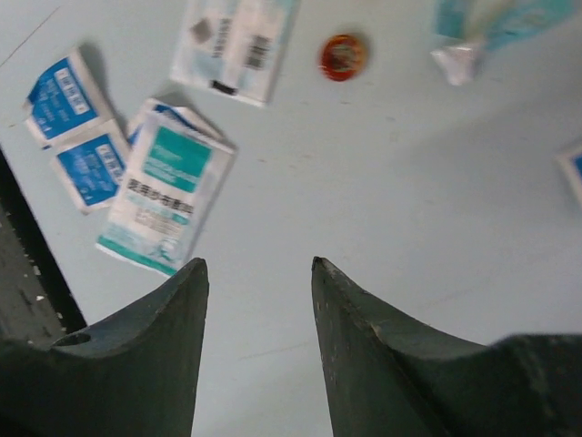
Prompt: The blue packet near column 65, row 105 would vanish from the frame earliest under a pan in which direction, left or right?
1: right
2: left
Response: 1

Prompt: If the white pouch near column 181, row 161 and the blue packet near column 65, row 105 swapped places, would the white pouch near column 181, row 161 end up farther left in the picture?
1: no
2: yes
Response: 2

